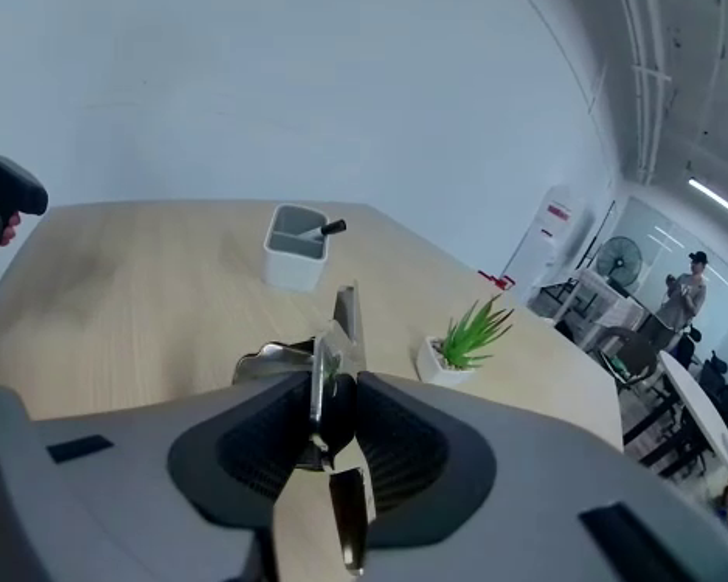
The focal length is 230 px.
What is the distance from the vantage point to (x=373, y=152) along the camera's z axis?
0.830 metres

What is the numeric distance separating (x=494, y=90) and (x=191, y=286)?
1.489 m

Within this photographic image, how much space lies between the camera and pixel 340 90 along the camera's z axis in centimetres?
62.1

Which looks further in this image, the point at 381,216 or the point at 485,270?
the point at 485,270

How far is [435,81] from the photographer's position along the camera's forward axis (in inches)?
28.86

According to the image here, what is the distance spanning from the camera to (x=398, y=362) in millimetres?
315

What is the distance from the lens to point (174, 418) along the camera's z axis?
0.051m

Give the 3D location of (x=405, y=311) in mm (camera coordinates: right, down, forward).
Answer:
(73, 36, 414)

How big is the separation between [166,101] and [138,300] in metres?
0.647

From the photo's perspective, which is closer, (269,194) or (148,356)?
(148,356)

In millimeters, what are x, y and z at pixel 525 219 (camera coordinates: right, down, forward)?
(1404, -567, 1782)

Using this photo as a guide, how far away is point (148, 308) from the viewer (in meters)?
0.223

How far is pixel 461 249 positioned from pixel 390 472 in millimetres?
1641

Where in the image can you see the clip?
[339,328]

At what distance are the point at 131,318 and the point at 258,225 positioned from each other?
0.339 m

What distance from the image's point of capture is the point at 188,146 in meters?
0.514

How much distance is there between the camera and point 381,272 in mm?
496

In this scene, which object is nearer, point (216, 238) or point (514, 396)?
point (514, 396)
